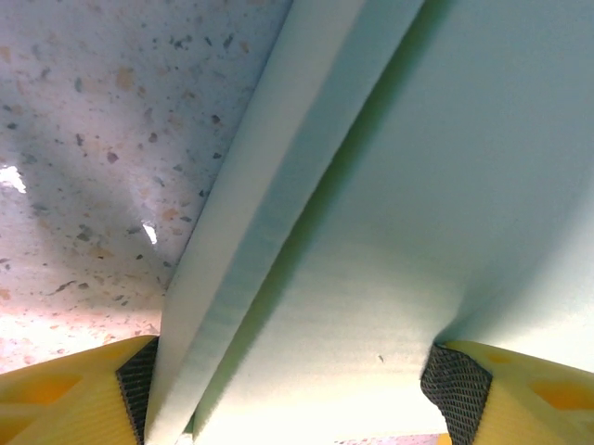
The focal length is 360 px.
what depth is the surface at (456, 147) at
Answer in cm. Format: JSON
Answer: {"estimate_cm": 6.6}
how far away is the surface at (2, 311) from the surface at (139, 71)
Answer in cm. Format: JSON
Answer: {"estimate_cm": 6.9}
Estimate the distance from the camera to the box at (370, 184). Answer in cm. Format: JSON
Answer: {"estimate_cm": 6.3}
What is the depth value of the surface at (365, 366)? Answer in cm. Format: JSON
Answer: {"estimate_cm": 8.6}
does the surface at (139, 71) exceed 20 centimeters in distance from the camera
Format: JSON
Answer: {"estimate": false}
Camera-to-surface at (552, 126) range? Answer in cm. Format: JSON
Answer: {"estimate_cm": 7.1}
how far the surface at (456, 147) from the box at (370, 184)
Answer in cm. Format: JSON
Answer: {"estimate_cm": 1.8}
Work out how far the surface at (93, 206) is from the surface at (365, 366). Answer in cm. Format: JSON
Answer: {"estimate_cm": 7.3}
